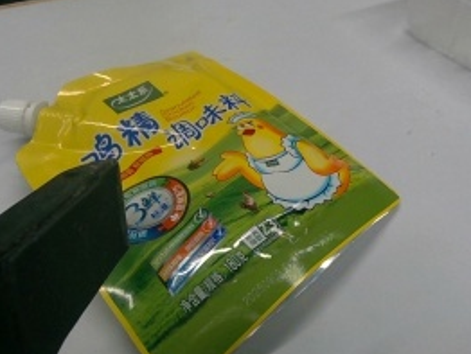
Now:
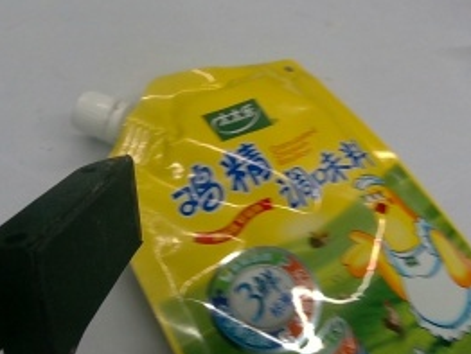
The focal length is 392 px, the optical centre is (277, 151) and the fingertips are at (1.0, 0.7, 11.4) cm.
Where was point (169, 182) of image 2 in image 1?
[78, 150]
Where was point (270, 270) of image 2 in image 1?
[154, 191]
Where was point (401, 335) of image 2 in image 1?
[255, 211]
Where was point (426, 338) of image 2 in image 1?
[278, 210]
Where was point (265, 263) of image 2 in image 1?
[151, 188]
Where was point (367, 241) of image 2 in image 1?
[234, 156]
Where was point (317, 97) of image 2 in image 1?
[209, 71]
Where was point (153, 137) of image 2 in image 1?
[63, 122]
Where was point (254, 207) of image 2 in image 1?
[146, 154]
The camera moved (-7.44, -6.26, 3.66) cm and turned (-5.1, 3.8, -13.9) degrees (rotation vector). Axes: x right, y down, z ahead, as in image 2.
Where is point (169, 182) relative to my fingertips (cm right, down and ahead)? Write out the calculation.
Same point in image 1: (78, 150)
Lens distortion: small
With the camera's turn undone = (78, 150) rotated by (5.1, -3.8, 13.9) degrees = (53, 61)
Shift in y = 61 - 182 = -121 px
Pixels from centre = 61 - 151 = -90 px
Depth = (focal length * move down - pixels from centre * move ahead) / shift = (392 * (-6.26) - (-90) * 3.66) / (-121) = (-2453.92 - (-329.4)) / (-121) = -2124.52 / (-121) = 17.6 cm
Right of the camera = (x - centre x) * depth / focal length = (169 - 277) * 17.6 / 392 = -4.8 cm
Down from the camera = (y - centre y) * depth / focal length = (182 - 151) * 17.6 / 392 = 1.4 cm
Offset = (right, down, depth) - fingertips = (-4.8, 1.4, 17.6) - (1.0, 0.7, 11.4) = (-5.8, 0.7, 6.2) cm
Would the fingertips close on that exact spot? no
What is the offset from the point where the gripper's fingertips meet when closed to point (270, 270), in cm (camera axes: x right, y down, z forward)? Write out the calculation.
Same point in image 1: (154, 191)
Lens distortion: small
With the camera's turn undone = (154, 191) rotated by (5.1, -3.8, 13.9) degrees = (123, 122)
Shift in y = 122 - 270 = -148 px
Pixels from centre = 122 - 151 = -29 px
Depth = (focal length * move down - pixels from centre * move ahead) / shift = (392 * (-6.26) - (-29) * 3.66) / (-148) = (-2453.92 - (-106.14)) / (-148) = -2347.78 / (-148) = 15.9 cm
Right of the camera = (x - centre x) * depth / focal length = (270 - 277) * 15.9 / 392 = -0.3 cm
Down from the camera = (y - centre y) * depth / focal length = (270 - 151) * 15.9 / 392 = 4.8 cm
Offset = (right, down, depth) - fingertips = (-0.3, 4.8, 15.9) - (1.0, 0.7, 11.4) = (-1.3, 4.1, 4.5) cm
Would the fingertips close on that exact spot? no
